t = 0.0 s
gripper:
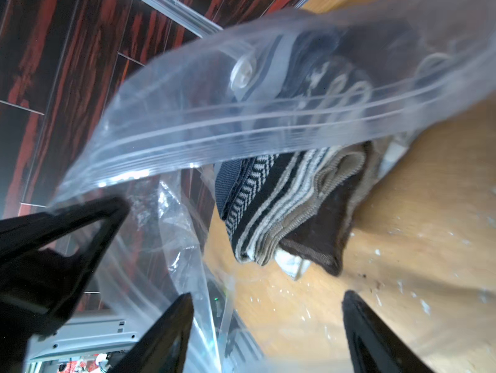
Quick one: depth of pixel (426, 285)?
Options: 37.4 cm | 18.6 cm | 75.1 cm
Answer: 18.6 cm
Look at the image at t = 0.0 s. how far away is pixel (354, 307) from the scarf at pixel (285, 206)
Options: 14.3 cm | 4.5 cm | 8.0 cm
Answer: 14.3 cm
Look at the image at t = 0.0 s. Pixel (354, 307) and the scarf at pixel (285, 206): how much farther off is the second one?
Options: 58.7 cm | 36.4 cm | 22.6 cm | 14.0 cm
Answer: 14.0 cm
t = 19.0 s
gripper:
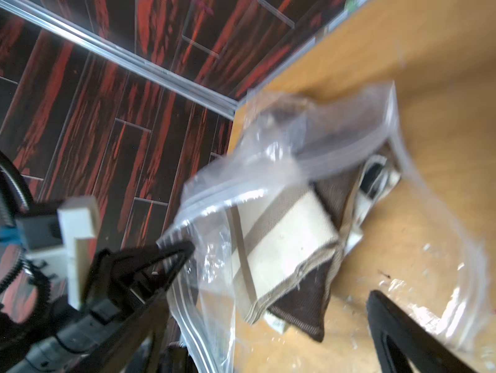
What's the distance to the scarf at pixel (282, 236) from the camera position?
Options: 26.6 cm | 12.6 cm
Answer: 26.6 cm
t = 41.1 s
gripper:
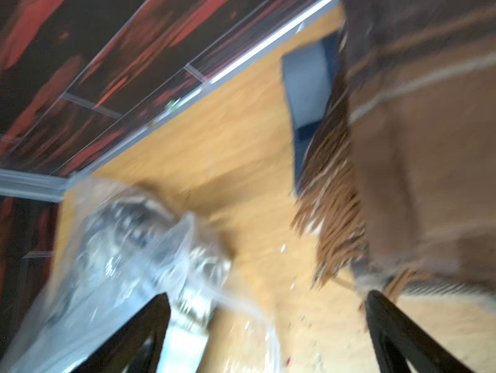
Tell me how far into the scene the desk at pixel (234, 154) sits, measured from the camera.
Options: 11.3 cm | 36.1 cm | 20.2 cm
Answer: 36.1 cm
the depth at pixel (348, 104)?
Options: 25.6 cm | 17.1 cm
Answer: 17.1 cm
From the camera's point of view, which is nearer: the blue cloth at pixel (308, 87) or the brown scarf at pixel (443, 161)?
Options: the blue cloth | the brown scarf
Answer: the brown scarf
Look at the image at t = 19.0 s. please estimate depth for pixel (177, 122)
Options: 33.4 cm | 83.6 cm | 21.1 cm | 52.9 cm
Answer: 83.6 cm
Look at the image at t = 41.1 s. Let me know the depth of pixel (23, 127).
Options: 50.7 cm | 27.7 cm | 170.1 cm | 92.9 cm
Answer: 50.7 cm
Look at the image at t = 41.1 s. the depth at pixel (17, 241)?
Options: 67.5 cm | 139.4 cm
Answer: 67.5 cm
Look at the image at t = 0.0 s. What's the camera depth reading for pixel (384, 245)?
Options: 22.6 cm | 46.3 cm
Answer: 22.6 cm
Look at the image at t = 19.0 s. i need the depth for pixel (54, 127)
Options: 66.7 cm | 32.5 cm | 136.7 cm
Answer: 66.7 cm
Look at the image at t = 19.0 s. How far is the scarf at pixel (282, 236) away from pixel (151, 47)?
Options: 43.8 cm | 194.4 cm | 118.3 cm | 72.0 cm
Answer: 72.0 cm
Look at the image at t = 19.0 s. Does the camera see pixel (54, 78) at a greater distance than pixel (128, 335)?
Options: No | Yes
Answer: Yes
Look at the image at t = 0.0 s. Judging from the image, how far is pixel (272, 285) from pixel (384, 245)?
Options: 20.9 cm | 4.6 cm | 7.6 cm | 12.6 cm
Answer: 20.9 cm
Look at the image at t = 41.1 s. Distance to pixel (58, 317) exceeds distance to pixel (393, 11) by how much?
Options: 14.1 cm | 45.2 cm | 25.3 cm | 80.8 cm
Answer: 25.3 cm
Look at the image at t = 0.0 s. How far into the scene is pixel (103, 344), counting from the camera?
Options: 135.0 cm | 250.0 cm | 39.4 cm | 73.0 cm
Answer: 39.4 cm
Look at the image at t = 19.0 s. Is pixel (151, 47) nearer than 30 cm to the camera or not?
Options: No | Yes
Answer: No
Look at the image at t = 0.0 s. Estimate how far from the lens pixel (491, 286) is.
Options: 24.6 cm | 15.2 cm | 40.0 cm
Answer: 15.2 cm
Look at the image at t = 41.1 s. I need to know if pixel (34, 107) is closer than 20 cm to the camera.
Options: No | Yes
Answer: No
